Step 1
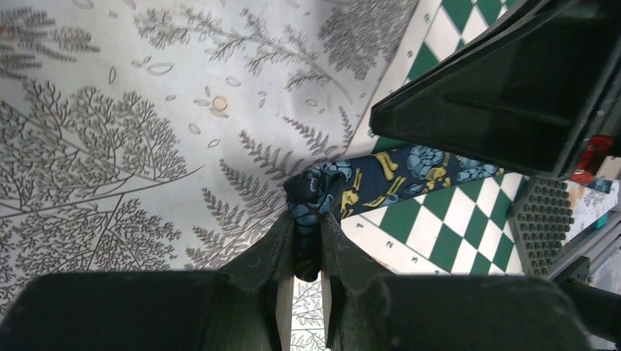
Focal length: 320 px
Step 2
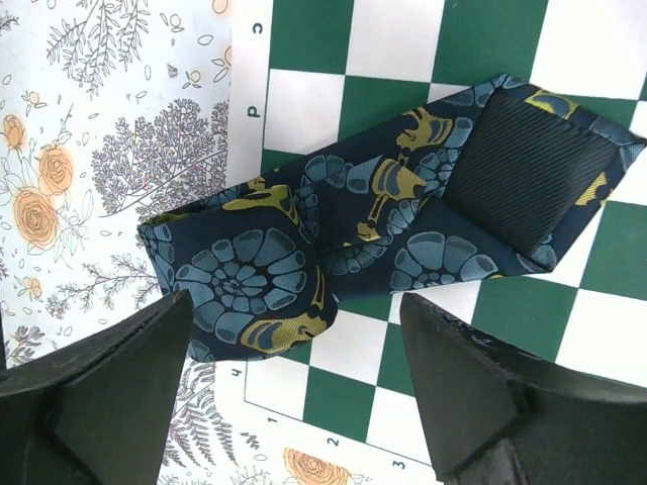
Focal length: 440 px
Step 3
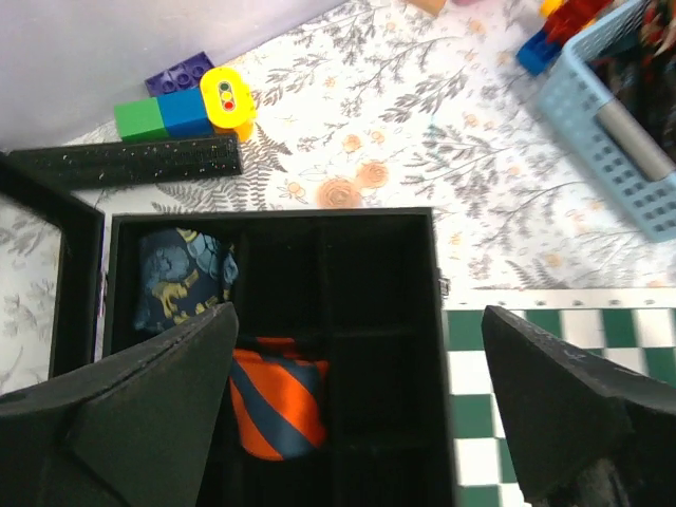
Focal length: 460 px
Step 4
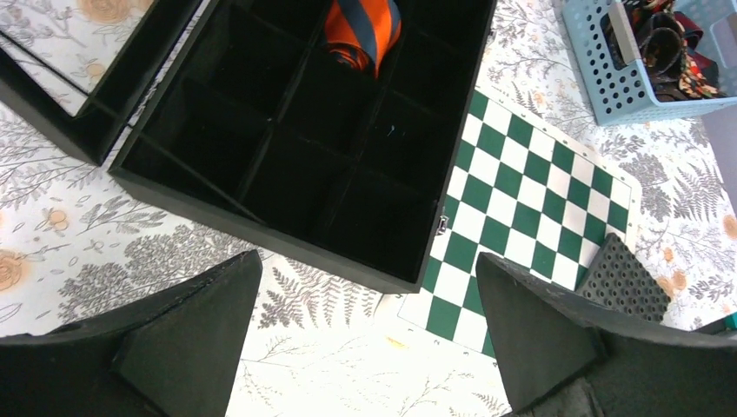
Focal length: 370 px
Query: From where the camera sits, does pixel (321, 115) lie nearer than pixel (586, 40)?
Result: Yep.
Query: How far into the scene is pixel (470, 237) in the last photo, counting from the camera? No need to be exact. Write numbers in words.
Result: Seventeen inches.
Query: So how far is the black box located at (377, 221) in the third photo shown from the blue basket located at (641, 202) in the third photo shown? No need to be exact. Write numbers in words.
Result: Ten inches.
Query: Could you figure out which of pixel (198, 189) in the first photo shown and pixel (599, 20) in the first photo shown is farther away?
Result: Pixel (198, 189) in the first photo shown.
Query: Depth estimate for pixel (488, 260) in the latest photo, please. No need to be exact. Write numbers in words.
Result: Five inches.
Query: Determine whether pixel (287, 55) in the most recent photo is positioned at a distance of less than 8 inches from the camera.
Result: Nope.
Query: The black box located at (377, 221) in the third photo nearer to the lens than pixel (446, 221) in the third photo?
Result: Yep.
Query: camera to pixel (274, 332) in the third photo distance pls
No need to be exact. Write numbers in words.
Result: Fourteen inches.
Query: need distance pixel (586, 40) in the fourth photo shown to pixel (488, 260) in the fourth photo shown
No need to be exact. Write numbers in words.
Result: Twenty-one inches.
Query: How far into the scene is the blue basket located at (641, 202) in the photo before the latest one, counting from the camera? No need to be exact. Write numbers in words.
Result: Sixteen inches.
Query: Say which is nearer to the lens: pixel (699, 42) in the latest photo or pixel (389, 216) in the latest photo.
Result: Pixel (389, 216) in the latest photo.
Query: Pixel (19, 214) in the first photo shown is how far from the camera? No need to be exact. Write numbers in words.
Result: Five inches.
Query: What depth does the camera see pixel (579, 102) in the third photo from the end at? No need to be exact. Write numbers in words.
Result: Seven inches.
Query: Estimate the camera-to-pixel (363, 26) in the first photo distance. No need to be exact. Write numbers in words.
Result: Nine inches.
